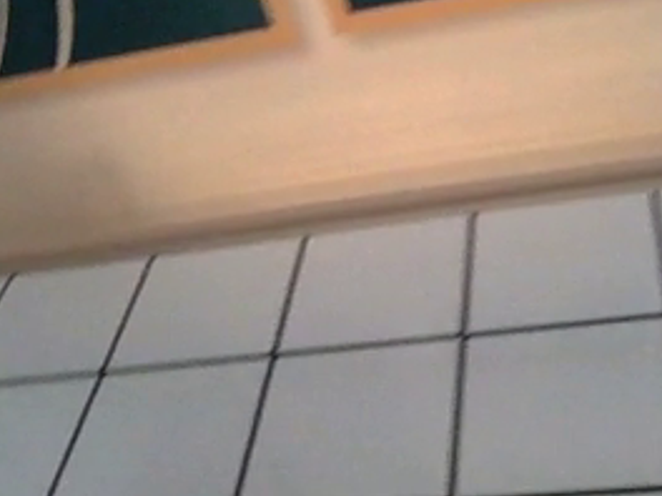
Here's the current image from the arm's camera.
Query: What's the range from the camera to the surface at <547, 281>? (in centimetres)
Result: ~50 centimeters
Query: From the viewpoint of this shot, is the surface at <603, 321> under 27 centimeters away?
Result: No
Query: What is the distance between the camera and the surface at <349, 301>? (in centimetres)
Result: ~53 centimeters
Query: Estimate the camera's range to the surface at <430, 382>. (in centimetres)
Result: ~47 centimeters
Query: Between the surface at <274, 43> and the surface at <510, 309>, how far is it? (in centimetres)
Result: ~20 centimeters
